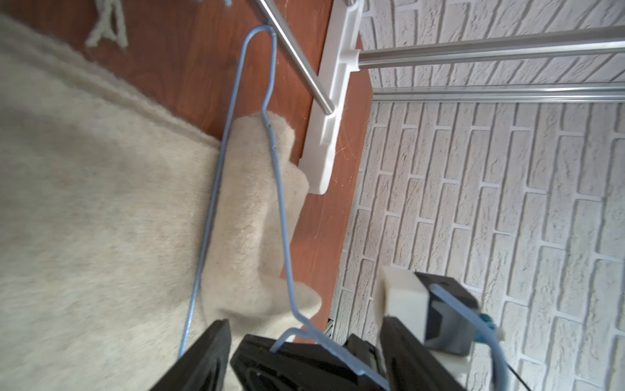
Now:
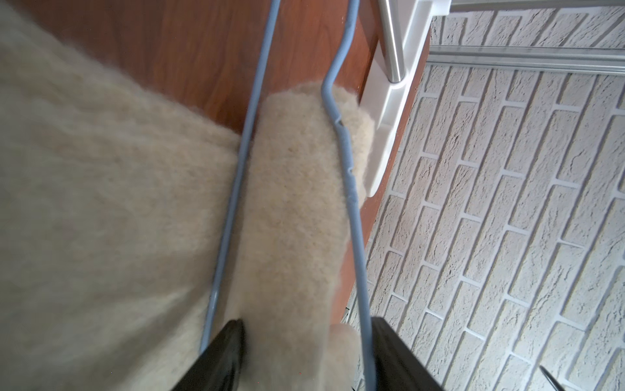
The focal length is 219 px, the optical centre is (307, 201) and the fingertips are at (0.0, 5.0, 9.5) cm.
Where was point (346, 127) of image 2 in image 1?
[272, 128]
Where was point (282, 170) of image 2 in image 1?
[241, 152]
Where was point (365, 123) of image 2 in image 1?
[286, 130]
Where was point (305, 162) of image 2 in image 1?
[252, 148]
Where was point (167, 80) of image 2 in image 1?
[183, 112]
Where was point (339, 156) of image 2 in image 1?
[269, 142]
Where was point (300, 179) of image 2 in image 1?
[249, 155]
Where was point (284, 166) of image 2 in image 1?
[242, 150]
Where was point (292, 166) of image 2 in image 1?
[246, 150]
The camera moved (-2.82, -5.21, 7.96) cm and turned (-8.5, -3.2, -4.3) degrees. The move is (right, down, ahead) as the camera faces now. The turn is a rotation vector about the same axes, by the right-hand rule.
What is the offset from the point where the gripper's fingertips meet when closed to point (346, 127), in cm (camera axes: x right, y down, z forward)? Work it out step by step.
Match in image 1: (272, 128)
Lens distortion: small
Corrected for the turn = (272, 128) rotated by (8.5, 3.2, 4.3) degrees = (290, 88)
Shift in x = 290 - 346 = -56 px
Pixels from centre = 290 - 307 = -17 px
Depth = (focal length * move right - pixels from centre * move ahead) / shift = (219 * (-2.82) - (-17) * 7.96) / (-56) = (-617.58 - (-135.32)) / (-56) = -482.26 / (-56) = 8.6 cm
Right of the camera ≈ 1.5 cm
Down from the camera ≈ -2.7 cm
From the fingertips = (right, down, depth) - fingertips = (1.5, -2.7, 8.6) - (0.0, 5.0, 9.5) = (1.5, -7.7, -0.9) cm
Would the fingertips close on that exact spot? no
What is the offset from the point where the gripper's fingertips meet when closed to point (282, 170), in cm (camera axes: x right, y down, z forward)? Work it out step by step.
Match in image 1: (241, 152)
Lens distortion: small, but non-square pixels can throw off triangulation
Depth by eye ≈ 8.7 cm
Right of the camera = (x - centre x) * depth / focal length = (282 - 307) * 8.7 / 219 = -1.0 cm
Down from the camera = (y - centre y) * depth / focal length = (170 - 201) * 8.7 / 219 = -1.2 cm
From the fingertips = (right, down, depth) - fingertips = (-1.0, -1.2, 8.7) - (0.0, 5.0, 9.5) = (-1.0, -6.2, -0.8) cm
Would the fingertips close on that exact spot? no
